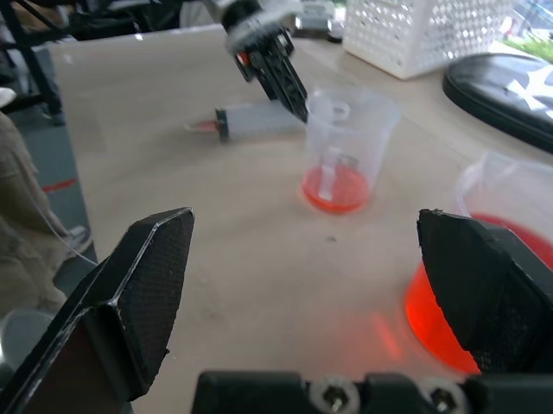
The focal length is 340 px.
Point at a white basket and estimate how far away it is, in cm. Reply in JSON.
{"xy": [409, 38], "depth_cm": 44.6}
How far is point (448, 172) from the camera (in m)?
0.33
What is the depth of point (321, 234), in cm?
27.8
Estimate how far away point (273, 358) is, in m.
0.21
